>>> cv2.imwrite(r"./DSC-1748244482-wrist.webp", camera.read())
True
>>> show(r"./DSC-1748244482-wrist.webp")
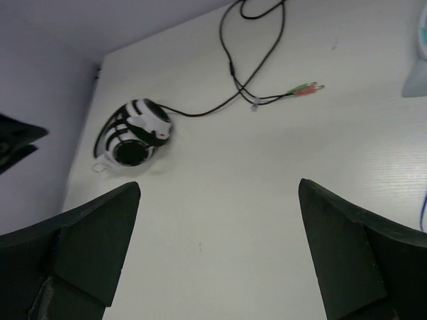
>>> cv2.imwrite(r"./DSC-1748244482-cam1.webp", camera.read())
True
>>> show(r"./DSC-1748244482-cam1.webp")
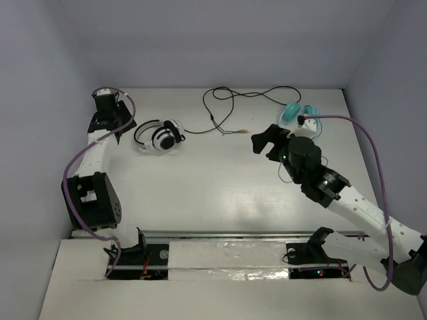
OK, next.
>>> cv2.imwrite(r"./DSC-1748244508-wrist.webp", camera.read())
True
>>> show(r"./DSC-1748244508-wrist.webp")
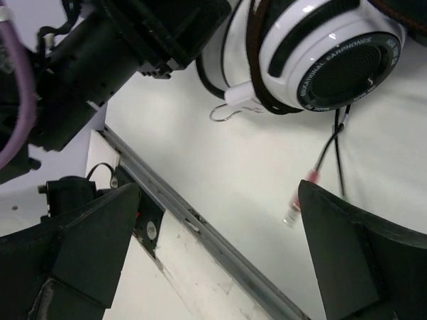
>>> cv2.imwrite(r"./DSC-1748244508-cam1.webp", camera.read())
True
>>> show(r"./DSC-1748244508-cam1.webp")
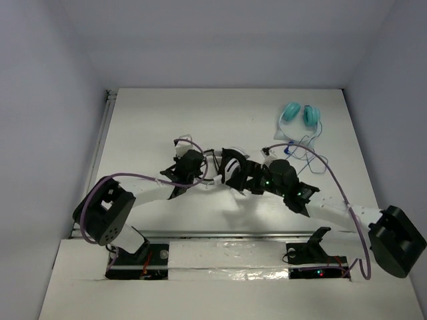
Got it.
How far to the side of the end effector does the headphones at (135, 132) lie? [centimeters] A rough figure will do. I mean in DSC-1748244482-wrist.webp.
left: 16

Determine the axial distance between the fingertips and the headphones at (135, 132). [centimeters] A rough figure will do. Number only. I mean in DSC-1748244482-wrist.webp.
27

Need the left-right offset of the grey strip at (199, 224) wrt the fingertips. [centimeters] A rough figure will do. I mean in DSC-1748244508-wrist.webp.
left: 3

